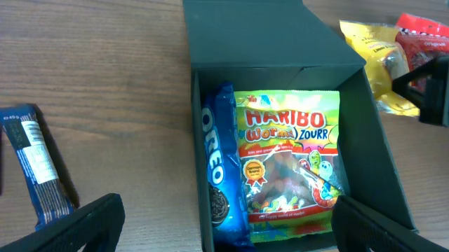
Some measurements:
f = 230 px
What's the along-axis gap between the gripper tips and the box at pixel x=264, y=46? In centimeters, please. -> Something like 20.9cm.
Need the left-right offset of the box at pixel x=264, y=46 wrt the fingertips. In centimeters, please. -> Around 4.4cm to the right.
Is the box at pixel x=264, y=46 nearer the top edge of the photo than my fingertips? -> Yes.
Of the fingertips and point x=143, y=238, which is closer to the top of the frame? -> The fingertips are closer to the top edge than point x=143, y=238.
